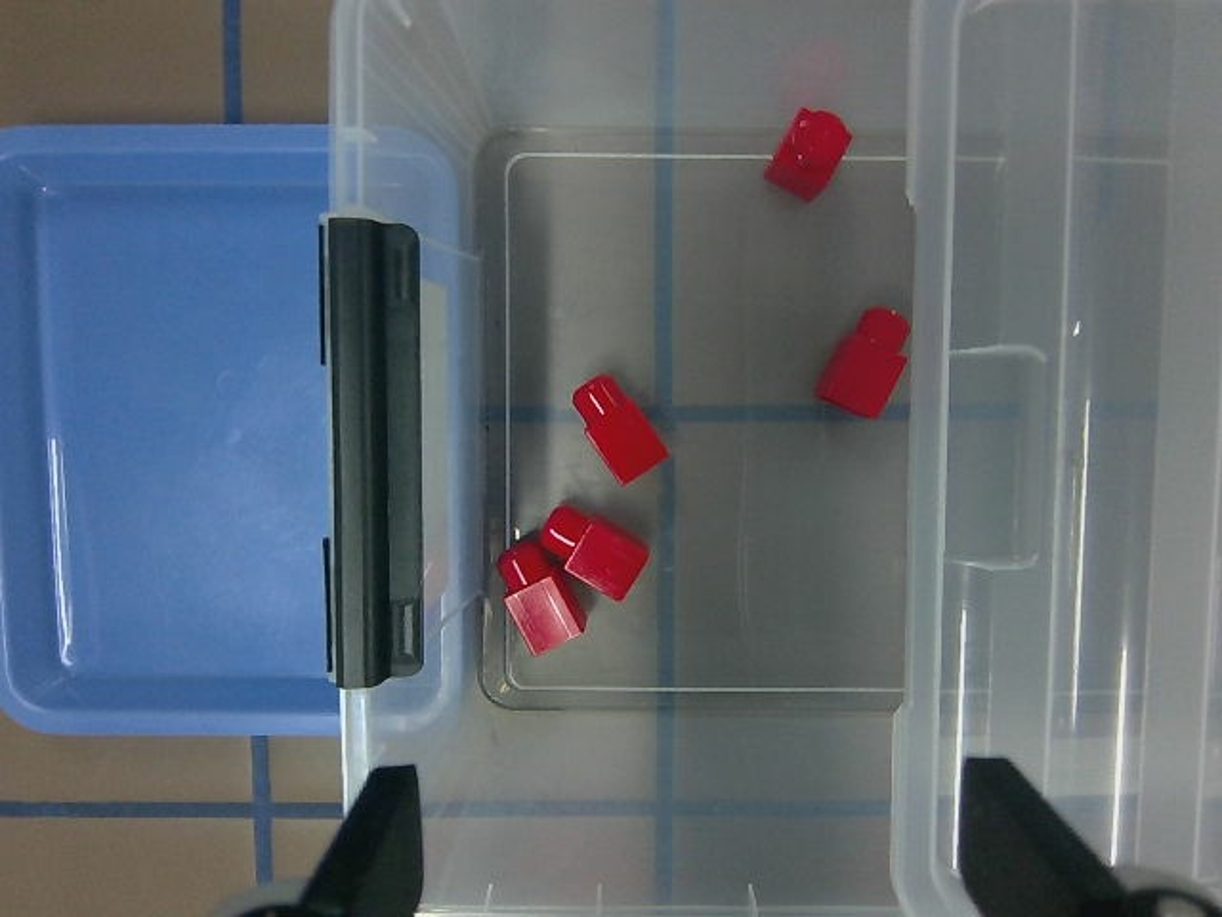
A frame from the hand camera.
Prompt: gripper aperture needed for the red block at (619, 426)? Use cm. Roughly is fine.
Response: ~3cm

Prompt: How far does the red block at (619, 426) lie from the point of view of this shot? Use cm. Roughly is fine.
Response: ~47cm

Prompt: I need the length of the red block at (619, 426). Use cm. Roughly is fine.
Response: ~6cm

